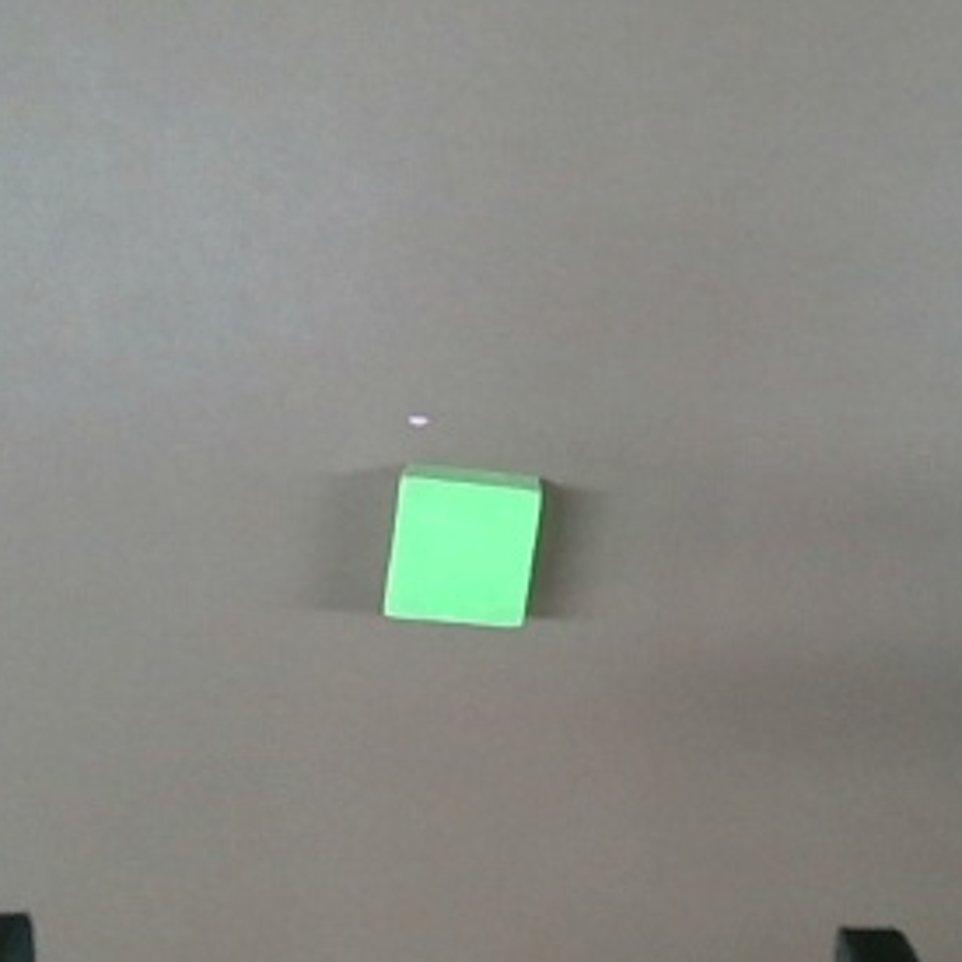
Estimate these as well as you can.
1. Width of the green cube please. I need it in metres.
0.061
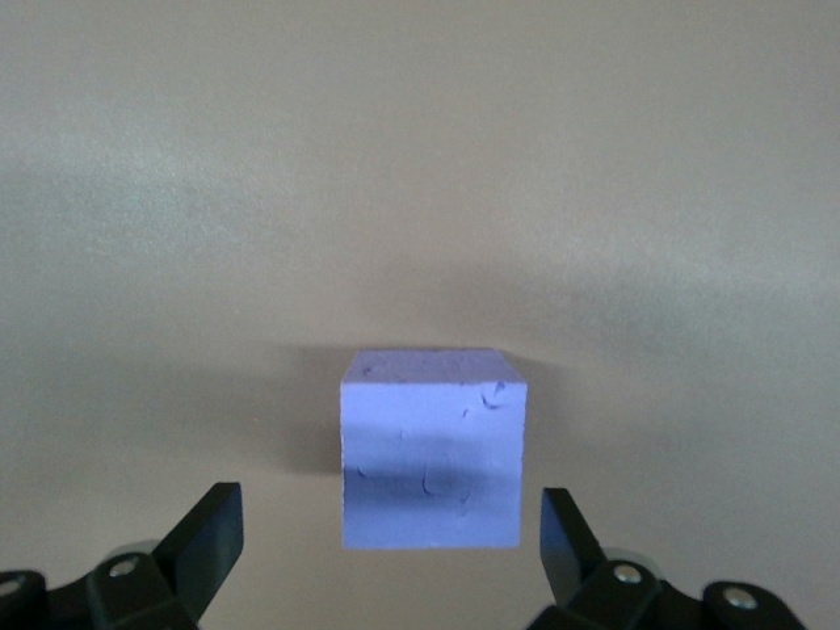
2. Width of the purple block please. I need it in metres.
0.061
